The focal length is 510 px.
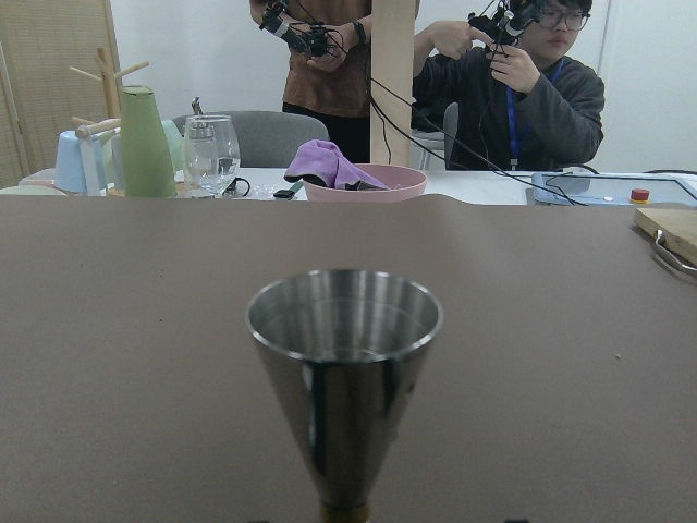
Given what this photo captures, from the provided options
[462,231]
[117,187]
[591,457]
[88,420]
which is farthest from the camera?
[117,187]

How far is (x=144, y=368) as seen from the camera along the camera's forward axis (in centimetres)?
30.2

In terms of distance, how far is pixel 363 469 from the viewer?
4.91 inches

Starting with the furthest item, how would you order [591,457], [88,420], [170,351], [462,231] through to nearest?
[462,231] > [170,351] > [88,420] > [591,457]

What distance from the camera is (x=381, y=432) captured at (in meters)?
0.118

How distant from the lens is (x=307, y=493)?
0.710 feet

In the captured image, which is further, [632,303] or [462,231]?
[462,231]

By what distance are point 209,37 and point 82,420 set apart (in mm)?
2401

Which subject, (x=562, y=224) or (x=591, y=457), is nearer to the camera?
(x=591, y=457)

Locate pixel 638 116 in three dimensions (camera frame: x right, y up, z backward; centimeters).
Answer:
(135.3, 69.3, -235.8)

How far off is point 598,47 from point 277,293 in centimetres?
259.1

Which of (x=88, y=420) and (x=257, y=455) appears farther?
(x=88, y=420)

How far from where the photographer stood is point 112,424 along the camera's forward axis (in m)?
0.256

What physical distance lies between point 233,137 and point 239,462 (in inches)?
22.06

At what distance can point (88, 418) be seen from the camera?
0.856ft

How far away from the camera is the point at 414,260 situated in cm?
45.9

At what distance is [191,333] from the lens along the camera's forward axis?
1.116 ft

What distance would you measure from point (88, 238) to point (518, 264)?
0.423m

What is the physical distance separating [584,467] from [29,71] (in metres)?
2.076

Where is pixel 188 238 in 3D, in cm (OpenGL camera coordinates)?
(-16.3, 2.7, -51.6)

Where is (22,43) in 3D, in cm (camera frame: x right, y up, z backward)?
(-110.3, 74.7, -169.8)

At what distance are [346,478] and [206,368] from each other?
196mm

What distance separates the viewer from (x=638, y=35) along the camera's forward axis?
2226 mm
